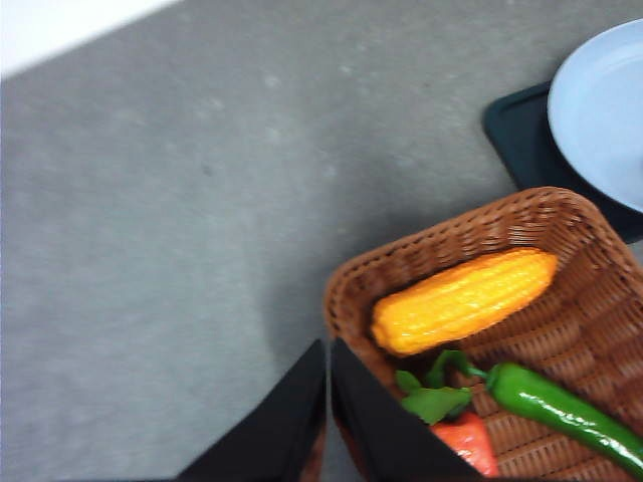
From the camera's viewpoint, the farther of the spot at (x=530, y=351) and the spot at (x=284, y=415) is the spot at (x=530, y=351).
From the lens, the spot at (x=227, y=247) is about 0.435 meters away.
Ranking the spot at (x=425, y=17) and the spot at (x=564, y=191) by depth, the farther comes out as the spot at (x=425, y=17).
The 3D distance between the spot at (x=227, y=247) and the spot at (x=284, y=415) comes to 0.362 meters.
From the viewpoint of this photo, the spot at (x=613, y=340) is 0.309 meters away.
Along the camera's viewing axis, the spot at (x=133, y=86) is 0.554 meters out.
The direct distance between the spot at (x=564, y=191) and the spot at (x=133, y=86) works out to 0.490 meters.
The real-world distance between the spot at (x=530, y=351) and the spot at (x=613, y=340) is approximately 0.052 meters.
